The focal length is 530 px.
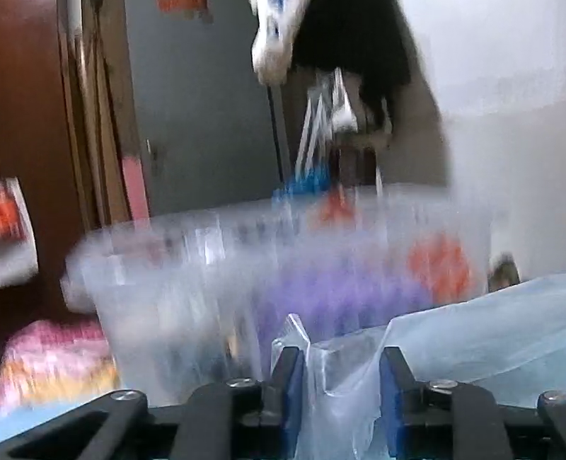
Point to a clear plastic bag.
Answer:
[489,325]

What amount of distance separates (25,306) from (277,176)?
60.31 inches

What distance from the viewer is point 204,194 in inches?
110.88

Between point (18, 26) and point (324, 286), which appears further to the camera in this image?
point (18, 26)

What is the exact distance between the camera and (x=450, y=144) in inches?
54.16

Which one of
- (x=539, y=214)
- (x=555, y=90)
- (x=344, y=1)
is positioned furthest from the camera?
(x=344, y=1)

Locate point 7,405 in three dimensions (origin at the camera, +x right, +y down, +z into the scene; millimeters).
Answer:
(-558, 341, 909)

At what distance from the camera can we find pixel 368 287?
0.312 meters

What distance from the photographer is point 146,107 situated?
8.734ft

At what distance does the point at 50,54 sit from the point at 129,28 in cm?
52.2

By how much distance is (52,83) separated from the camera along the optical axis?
2.231 m

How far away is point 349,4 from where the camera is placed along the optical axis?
1416 millimetres

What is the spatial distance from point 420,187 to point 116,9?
2037 millimetres

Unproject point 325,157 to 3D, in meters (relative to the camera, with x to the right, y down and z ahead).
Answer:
(0.163, -0.279, 2.018)

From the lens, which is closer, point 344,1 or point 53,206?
point 344,1

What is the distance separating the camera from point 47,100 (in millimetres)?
2233

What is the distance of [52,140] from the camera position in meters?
2.260

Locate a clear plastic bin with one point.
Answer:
(269,276)

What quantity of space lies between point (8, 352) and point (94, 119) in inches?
65.68
